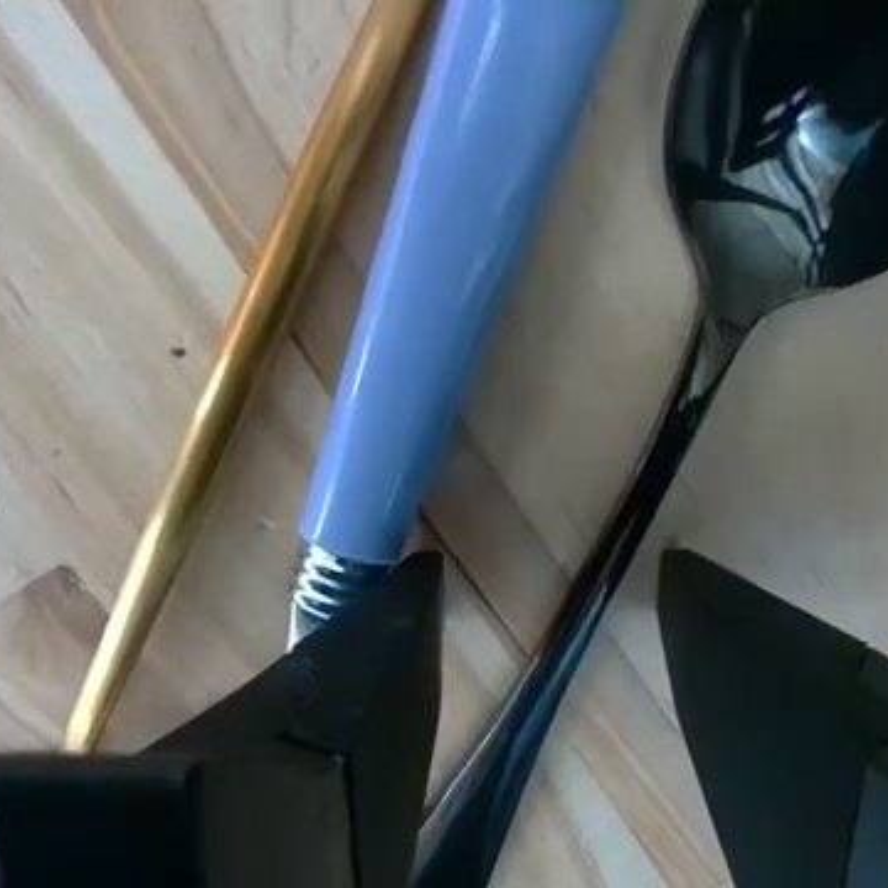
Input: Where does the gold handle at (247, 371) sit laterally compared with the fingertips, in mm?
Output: 40 left
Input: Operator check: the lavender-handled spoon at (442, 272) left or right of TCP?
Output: left
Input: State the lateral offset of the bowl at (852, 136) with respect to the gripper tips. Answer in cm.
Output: 3.2 right
